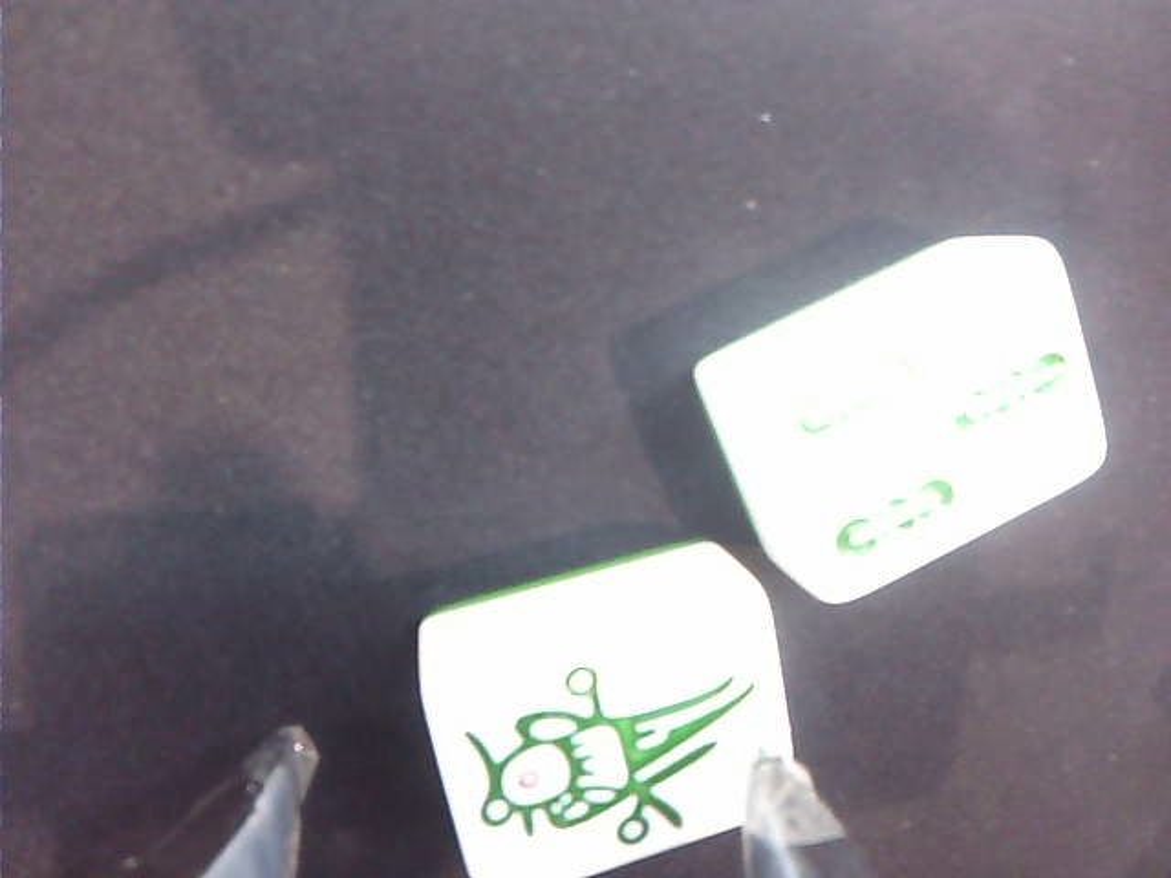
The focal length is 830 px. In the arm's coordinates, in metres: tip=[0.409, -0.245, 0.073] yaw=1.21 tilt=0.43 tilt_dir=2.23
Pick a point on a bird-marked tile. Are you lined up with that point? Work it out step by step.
Bird-marked tile: pixel (604, 730)
Where the gripper would land: (513, 750)
Offset right in the picture ≈ 0.011 m
Offset up in the picture ≈ 0.002 m
Picture right, in the arm's axes = (cos(yaw), sin(yaw)) = (cos(1.21), sin(1.21)) = (0.353, 0.936)
Picture up, in the arm's axes = (-sin(yaw), cos(yaw)) = (-0.936, 0.353)
Move = offset right × picture right + offset up × picture up = 0.011 × (0.353, 0.936) + 0.002 × (-0.936, 0.353) = (0.002, 0.011) m
Target = tip + move = (0.409, -0.245) + (0.002, 0.011) = (0.411, -0.234) m
Length of the move = √(0.002² + 0.011²) = 0.011 m
Lined up (within 0.02 m)? 0.011 < 0.02, so yes
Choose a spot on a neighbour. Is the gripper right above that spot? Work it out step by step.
Neighbour: pixel (904, 410)
Where the gripper would land: (513, 750)
Offset right in the picture ≈ 0.047 m
Offset up in the picture ≈ 0.042 m
Picture right, in the arm's axes = (cos(yaw), sin(yaw)) = (cos(1.21), sin(1.21)) = (0.353, 0.936)
Picture up, in the arm's axes = (-sin(yaw), cos(yaw)) = (-0.936, 0.353)
Move = offset right × picture right + offset up × picture up = 0.047 × (0.353, 0.936) + 0.042 × (-0.936, 0.353) = (-0.023, 0.059) m
Target = tip + move = (0.409, -0.245) + (-0.023, 0.059) = (0.386, -0.186) m
Length of the move = √((-0.023)² + 0.059²) = 0.063 m
Lined up (within 0.02 m)? 0.063 ≥ 0.02, so no
